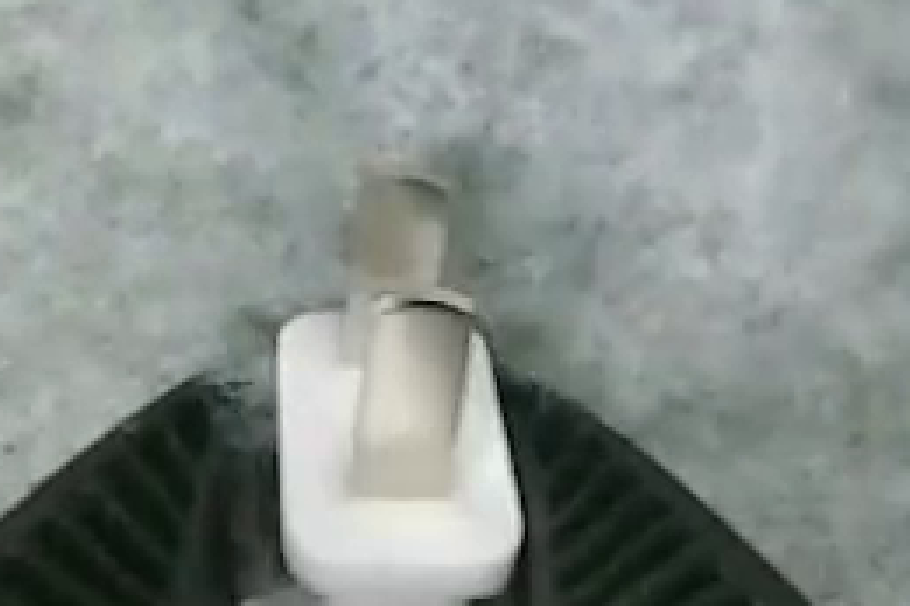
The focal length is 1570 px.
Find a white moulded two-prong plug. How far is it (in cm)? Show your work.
Location: (400, 499)
Edges: (283, 516), (515, 485)
Apparent size = √((515 - 283)² + (516 - 485)²) = 234 px
Physical size ≈ 1.6 cm
Depth = focal length × physical size / apparent size = 1570 × 1.6 / 234 = 10.7 cm
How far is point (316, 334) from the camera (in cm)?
11.5
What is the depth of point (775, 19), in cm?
10.8
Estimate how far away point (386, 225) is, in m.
0.11
